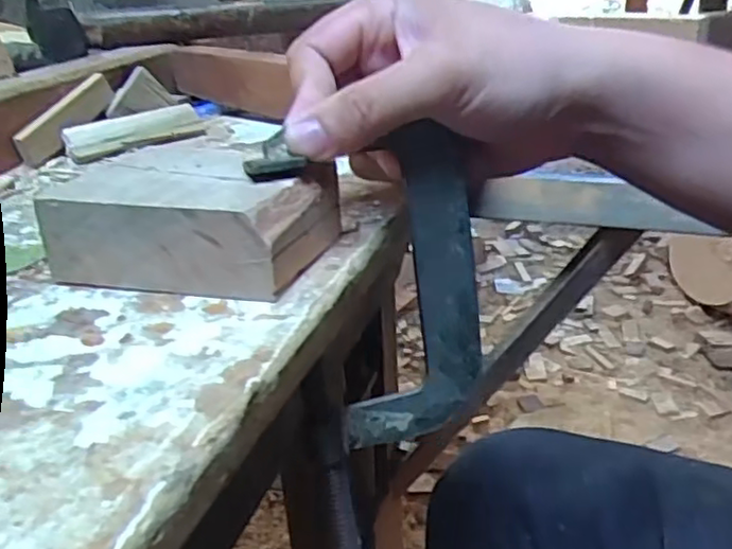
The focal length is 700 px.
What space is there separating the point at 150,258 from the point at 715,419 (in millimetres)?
1332

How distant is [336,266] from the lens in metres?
0.270

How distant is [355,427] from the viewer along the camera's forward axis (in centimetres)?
30.4

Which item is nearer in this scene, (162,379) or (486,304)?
(162,379)

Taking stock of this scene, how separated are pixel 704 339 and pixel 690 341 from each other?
0.110ft

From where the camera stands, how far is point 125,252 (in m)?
0.253

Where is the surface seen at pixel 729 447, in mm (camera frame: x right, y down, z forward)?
(655, 313, 1265)

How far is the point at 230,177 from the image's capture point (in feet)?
0.873

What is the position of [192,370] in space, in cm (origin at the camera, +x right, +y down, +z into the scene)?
(-5.2, 2.9, 21.1)

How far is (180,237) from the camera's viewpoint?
245 mm

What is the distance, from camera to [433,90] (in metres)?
0.250

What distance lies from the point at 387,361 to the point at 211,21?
0.341 metres

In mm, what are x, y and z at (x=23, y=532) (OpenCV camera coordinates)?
(-76, 57, 156)

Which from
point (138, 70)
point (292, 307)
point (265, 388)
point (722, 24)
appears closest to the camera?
point (265, 388)

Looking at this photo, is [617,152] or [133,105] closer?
[617,152]

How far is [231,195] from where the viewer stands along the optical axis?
0.250 metres

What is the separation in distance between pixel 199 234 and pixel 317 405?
0.323 feet

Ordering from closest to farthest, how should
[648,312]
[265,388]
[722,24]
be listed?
1. [265,388]
2. [648,312]
3. [722,24]

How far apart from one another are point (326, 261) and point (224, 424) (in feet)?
0.337

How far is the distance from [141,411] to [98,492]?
1.21 inches

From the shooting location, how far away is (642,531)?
418 millimetres

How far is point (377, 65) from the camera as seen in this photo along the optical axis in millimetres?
290

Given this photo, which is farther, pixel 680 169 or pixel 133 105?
pixel 133 105
